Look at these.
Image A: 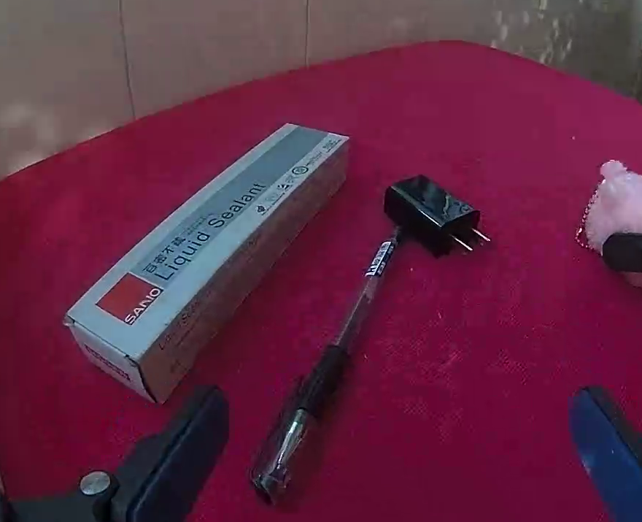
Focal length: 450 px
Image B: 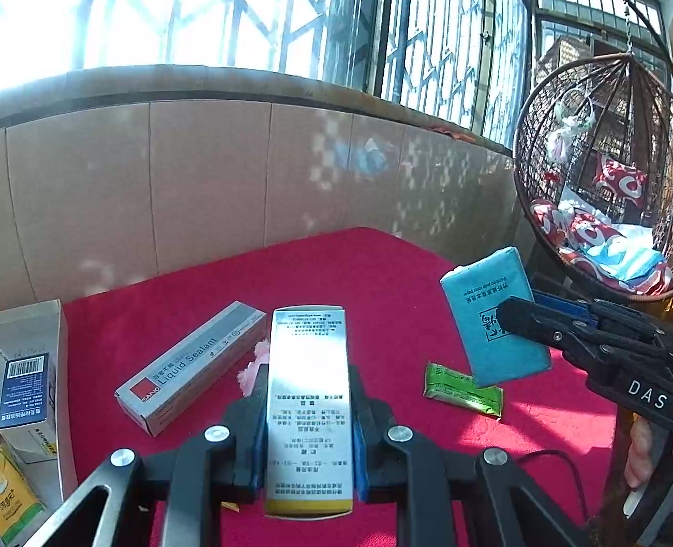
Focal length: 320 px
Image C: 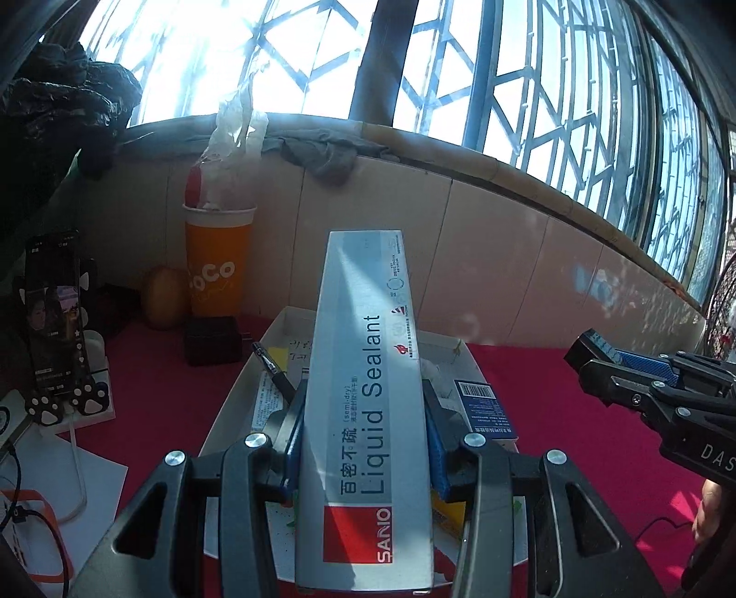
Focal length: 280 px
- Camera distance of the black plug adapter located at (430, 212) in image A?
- 212 mm.
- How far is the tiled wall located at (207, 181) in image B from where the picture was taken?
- 429 mm.
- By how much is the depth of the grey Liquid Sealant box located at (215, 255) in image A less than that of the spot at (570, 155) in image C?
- 382 mm.
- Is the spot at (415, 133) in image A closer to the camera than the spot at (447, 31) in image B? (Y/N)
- Y.
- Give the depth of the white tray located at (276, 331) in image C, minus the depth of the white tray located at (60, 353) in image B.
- 120 mm.
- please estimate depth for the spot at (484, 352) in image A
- 172 mm.
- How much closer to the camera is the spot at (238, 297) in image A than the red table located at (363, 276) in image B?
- 309 mm.
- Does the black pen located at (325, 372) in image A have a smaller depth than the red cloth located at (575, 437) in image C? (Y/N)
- Y.
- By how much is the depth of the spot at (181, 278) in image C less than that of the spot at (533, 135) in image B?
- 831 mm.
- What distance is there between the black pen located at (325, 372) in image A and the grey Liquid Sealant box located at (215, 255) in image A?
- 62 mm.
